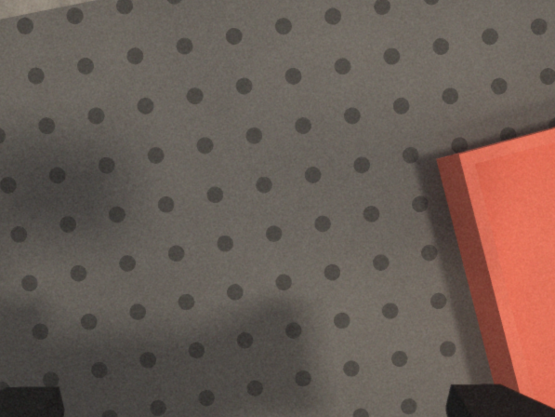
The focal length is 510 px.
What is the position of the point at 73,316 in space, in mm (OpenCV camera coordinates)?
(-66, 35, 161)

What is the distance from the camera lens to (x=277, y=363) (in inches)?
6.44

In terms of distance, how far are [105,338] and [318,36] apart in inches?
4.65

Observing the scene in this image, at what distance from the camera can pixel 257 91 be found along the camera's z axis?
161 mm

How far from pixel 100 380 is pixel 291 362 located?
0.062m

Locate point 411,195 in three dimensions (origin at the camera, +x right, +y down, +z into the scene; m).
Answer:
(0.043, -0.004, 0.163)

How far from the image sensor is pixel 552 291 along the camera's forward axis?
0.532ft

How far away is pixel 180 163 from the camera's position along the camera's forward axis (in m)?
0.161

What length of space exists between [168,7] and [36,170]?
67 mm

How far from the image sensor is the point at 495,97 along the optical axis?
0.163 metres

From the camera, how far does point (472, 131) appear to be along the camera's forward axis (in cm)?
16.3

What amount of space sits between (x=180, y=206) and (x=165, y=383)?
0.058 meters

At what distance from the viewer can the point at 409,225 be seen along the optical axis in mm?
163

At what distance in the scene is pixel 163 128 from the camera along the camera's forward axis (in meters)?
0.161

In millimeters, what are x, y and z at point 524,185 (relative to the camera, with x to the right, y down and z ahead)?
(78, -7, 161)

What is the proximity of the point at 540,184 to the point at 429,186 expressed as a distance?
35 mm

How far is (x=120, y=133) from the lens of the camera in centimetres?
16.0
